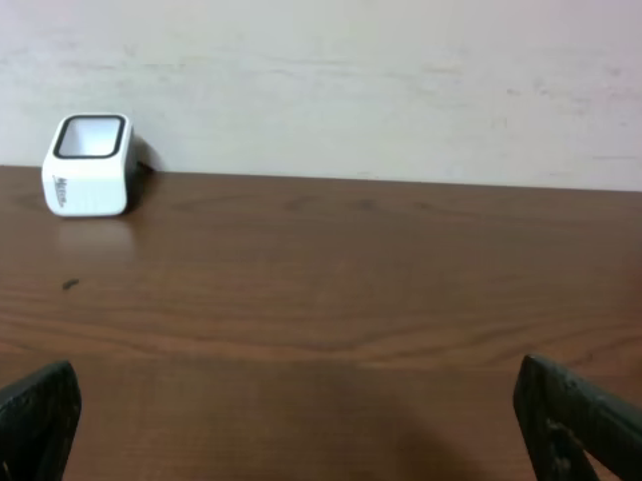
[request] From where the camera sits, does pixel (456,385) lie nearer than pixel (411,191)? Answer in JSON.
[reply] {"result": true}
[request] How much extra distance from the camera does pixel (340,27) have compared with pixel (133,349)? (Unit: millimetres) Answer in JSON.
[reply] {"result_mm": 201}
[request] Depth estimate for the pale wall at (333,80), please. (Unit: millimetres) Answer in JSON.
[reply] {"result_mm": 548}
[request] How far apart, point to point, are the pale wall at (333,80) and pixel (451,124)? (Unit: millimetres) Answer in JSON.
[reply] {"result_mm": 167}
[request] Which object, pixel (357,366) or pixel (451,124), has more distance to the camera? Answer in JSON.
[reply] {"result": "pixel (451,124)"}
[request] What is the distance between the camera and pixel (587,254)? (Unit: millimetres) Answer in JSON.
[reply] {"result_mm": 488}
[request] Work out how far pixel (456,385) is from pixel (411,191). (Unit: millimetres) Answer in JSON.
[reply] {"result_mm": 331}
